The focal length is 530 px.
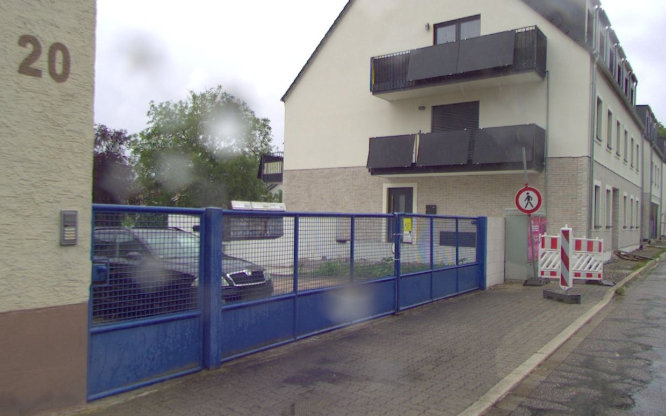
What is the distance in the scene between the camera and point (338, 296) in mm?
6989

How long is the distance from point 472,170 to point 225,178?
27.7 m

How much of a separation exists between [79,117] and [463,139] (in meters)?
15.3

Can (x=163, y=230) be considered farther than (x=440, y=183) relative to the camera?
No

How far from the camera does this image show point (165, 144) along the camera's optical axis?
4408 centimetres

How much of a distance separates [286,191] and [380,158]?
5926 mm

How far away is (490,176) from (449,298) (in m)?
9.57

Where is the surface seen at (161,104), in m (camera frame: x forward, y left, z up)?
(46.15, 15.15, 8.83)

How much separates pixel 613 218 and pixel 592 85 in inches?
249

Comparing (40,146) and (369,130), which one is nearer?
(40,146)

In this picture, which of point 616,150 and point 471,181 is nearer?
point 471,181

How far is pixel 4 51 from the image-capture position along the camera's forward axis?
11.1ft

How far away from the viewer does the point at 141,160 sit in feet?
139

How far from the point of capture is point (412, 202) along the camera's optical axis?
20.5 m

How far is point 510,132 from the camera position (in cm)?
1701

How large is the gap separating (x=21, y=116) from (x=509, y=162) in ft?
51.4

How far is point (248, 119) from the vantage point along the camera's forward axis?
45.6 m

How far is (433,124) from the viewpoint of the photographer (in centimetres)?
2002

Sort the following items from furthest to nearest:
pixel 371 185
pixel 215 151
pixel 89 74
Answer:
1. pixel 215 151
2. pixel 371 185
3. pixel 89 74

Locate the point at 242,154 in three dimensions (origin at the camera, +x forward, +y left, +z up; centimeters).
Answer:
(4394, 758, 424)

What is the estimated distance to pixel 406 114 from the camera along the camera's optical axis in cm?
2059

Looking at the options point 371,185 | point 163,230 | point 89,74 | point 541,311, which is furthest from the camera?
point 371,185

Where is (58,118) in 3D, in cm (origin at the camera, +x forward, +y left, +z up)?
(370, 199, 62)
